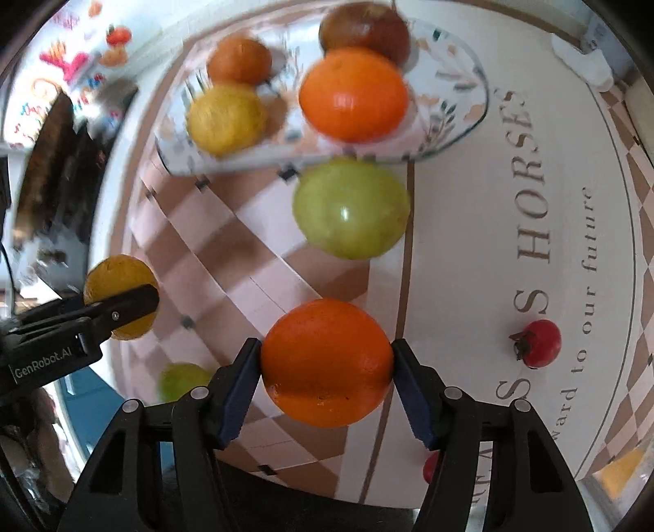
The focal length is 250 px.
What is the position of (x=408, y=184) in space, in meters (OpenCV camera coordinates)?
(0.052, -0.058, 0.143)

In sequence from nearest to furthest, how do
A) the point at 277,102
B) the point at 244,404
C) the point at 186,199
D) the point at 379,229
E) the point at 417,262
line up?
1. the point at 244,404
2. the point at 379,229
3. the point at 417,262
4. the point at 277,102
5. the point at 186,199

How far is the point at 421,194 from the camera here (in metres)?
0.14

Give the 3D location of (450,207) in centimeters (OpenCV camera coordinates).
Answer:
(7.6, -4.3, 13.6)

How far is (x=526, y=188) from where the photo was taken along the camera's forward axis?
0.12 meters

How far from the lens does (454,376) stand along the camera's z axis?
13.3cm

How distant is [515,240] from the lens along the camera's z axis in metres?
0.12

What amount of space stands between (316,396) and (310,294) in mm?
80

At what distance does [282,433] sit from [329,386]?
0.378ft

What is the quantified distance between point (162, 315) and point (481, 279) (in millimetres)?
257

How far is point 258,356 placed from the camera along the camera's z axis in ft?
0.33

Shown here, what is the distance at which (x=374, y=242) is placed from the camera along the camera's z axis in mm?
111

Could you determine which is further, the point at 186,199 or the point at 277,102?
the point at 186,199

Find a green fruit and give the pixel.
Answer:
(351, 208)

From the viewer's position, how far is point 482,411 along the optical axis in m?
0.06

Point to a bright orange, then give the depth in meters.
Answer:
(327, 368), 0.086 meters

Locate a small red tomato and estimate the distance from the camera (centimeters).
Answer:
(537, 343), 10.0 centimeters

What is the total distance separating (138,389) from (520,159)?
1.393 ft

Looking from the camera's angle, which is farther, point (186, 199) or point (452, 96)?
point (186, 199)

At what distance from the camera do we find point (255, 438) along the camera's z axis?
17.0 cm
